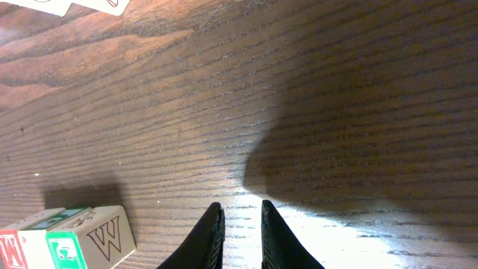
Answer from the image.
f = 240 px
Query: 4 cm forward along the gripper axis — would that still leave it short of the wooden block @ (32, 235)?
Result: No
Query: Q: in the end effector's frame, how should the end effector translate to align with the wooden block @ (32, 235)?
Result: Left: 11.8 cm, then down: 4.0 cm
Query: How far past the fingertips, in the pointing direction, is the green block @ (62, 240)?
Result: Approx. 1.9 cm
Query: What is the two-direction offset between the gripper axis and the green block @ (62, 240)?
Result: Left: 9.2 cm, then down: 3.3 cm
